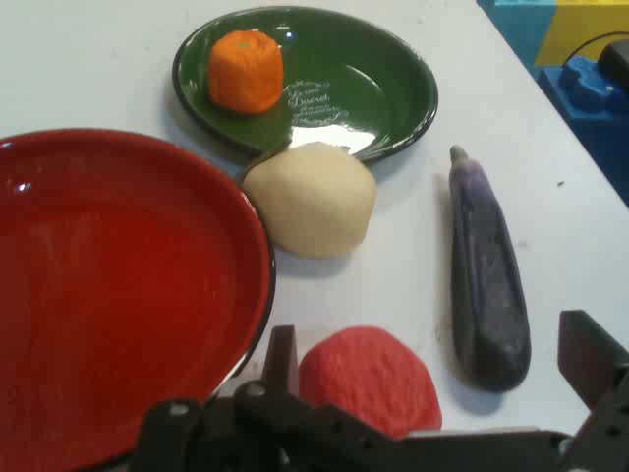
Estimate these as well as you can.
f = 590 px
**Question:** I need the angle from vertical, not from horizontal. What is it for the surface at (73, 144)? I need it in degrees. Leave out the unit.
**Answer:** 34

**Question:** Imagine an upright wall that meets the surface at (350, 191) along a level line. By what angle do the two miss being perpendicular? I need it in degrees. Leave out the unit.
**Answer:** 22

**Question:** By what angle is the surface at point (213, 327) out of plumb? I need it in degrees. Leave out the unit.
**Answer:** 73

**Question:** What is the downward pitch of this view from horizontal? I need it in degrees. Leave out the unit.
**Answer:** 48

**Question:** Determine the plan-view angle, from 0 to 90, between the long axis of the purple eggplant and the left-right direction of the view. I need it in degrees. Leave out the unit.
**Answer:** 84

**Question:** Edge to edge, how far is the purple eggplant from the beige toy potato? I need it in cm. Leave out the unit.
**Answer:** 6.0

